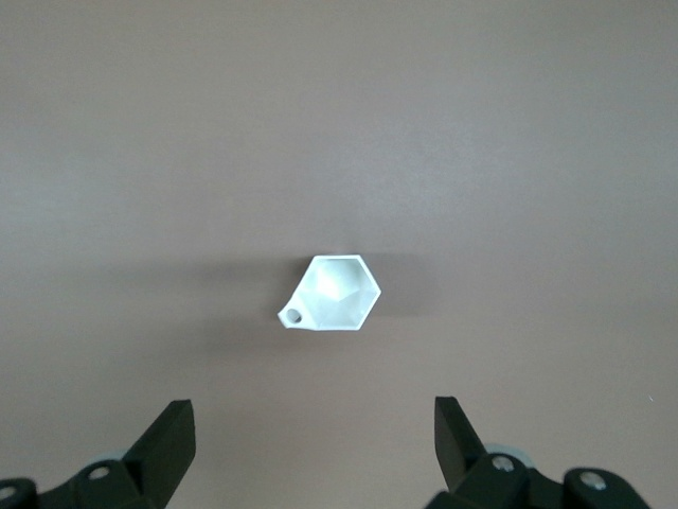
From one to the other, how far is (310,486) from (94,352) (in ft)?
1.096

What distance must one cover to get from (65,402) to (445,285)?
52.0 cm

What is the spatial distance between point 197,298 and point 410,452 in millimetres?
341

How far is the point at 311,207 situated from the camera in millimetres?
503

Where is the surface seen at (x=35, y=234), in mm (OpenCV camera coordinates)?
(-387, -27, 513)

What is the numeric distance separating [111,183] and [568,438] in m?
0.665

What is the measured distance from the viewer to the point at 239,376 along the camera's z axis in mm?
530

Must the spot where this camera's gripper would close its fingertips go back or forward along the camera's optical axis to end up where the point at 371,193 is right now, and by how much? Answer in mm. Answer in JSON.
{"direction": "forward", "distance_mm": 335}

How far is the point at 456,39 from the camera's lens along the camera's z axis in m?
0.475

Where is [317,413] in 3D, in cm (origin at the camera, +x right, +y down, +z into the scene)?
(-3.2, 20.4, 53.3)

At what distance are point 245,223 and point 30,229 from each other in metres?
0.275

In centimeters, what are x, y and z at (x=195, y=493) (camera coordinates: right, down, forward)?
(-19.7, 32.0, 54.8)

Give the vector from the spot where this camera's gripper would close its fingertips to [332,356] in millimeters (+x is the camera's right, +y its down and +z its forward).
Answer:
(-1, 69, 360)

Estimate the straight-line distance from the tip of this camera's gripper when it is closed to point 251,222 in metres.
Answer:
0.371

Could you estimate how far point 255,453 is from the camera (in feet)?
1.773

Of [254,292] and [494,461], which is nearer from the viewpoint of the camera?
[494,461]

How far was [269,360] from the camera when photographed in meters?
0.526

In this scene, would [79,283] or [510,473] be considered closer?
[510,473]

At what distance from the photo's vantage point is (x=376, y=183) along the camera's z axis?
0.497 metres

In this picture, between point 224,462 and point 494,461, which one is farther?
point 224,462

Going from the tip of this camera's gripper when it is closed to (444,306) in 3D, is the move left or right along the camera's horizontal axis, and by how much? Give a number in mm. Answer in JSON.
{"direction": "right", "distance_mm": 139}

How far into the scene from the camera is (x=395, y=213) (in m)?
0.501

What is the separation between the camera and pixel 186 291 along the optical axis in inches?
20.41

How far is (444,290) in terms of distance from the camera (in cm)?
51.0

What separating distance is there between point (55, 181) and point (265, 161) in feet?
0.868
